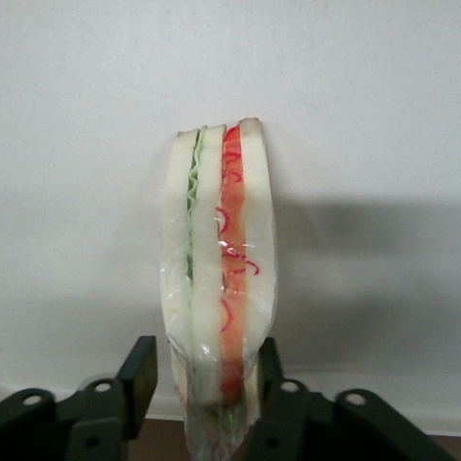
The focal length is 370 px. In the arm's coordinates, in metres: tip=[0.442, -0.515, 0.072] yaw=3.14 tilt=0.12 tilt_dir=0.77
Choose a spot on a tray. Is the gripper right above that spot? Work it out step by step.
Tray: pixel (397, 108)
Where the gripper would land: (208, 354)
Gap right in the picture ≈ 0.093 m
Gap up in the picture ≈ 0.107 m
Picture right, in the arm's axes = (cos(yaw), sin(yaw)) = (cos(3.14), sin(3.14)) = (-1.000, 0.002)
Picture up, in the arm's axes = (-sin(yaw), cos(yaw)) = (-0.002, -1.000)
Move = gap right × picture right + gap up × picture up = 0.093 × (-1.000, 0.002) + 0.107 × (-0.002, -1.000) = (-0.093, -0.107) m
Target = tip + move = (0.442, -0.515) + (-0.093, -0.107) = (0.349, -0.622) m
Length of the move = √((-0.093)² + (-0.107)²) = 0.142 m
Lined up (within 0.02 m)? 0.142 ≥ 0.02, so no
